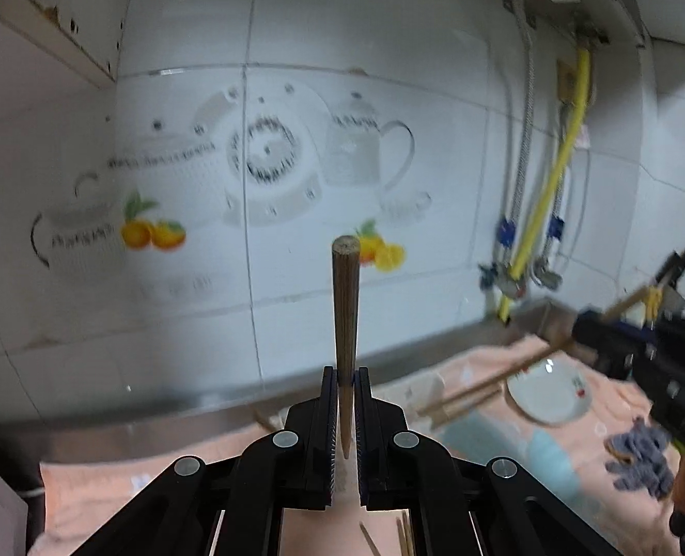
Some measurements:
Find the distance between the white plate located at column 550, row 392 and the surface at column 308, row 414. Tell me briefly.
Estimated: 598 mm.
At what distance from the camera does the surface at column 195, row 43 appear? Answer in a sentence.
It's roughly 208 mm from the lens.
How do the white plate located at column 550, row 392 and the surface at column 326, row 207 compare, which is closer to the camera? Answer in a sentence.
The surface at column 326, row 207 is closer to the camera.
